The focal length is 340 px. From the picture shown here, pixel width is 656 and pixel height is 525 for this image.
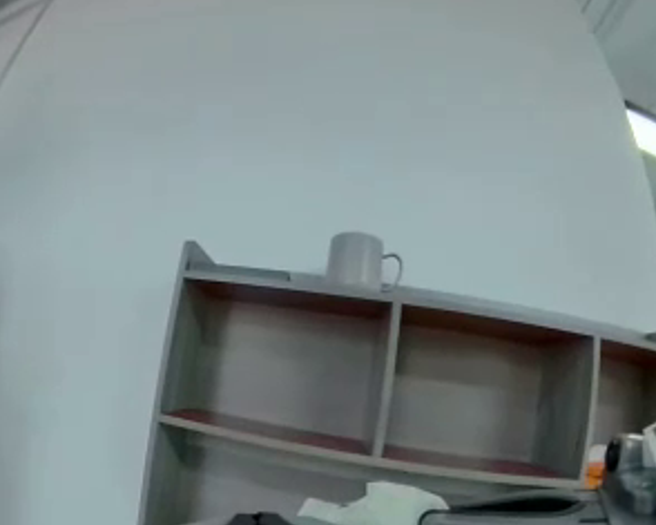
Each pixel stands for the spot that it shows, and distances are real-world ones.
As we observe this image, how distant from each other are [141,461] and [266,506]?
0.254m

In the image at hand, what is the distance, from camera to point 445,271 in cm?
62.0

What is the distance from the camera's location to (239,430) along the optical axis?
1.330ft

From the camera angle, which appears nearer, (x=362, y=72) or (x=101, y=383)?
(x=101, y=383)

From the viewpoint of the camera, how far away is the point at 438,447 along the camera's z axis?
503mm

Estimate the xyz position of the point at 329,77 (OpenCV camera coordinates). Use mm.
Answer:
(13, -437, 792)

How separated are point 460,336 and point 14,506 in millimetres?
1028

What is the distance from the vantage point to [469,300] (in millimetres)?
600

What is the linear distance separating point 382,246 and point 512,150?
43.2cm

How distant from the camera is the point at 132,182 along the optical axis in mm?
699

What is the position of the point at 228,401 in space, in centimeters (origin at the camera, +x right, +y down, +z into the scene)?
(-16.9, 23.6, 52.7)

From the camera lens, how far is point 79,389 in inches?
20.86

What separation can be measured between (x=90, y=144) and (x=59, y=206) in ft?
0.607

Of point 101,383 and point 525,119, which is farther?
point 525,119

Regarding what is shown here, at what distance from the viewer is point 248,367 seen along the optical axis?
54.9cm

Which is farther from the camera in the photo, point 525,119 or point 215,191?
point 525,119

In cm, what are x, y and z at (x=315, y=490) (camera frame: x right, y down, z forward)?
(-0.9, 37.4, 47.5)

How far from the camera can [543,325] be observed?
1.476 ft

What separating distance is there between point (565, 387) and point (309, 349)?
431 millimetres

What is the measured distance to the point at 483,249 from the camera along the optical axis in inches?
25.12

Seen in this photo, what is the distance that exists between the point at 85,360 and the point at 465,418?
73.5cm
